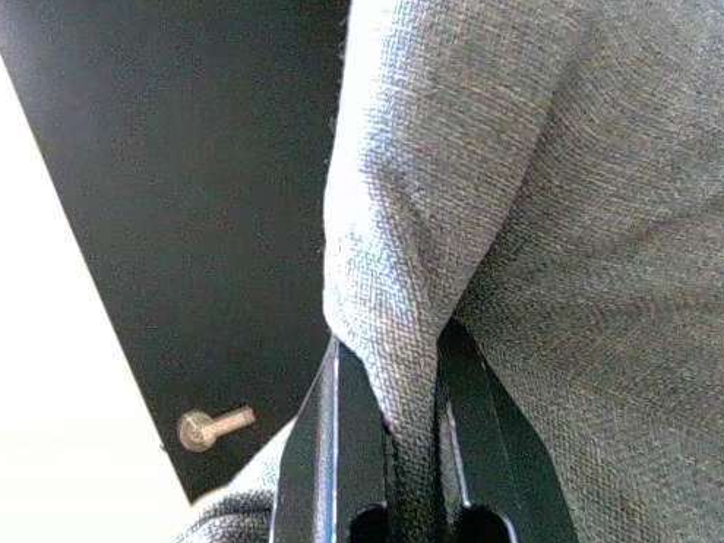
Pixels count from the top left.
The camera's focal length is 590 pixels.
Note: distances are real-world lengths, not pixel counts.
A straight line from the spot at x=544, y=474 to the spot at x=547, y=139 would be 4.5 centimeters long.
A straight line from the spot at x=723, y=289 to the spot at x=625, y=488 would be 3.7 centimeters long.
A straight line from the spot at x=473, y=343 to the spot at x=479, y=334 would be 1.5 centimeters long.
